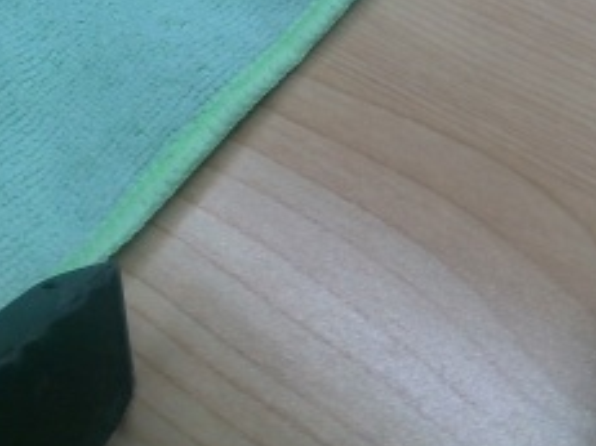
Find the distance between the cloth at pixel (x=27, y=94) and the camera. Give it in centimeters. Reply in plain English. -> The distance from the camera to the cloth at pixel (x=27, y=94) is 13.2 cm.
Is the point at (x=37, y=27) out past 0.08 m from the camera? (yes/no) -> Yes.
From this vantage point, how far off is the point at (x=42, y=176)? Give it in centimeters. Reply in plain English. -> From the viewpoint of this photo, the point at (x=42, y=176) is 12.1 cm away.
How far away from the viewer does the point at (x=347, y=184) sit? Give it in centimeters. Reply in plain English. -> In this image, the depth of the point at (x=347, y=184) is roughly 11.4 cm.
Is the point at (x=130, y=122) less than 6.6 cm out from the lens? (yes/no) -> No.
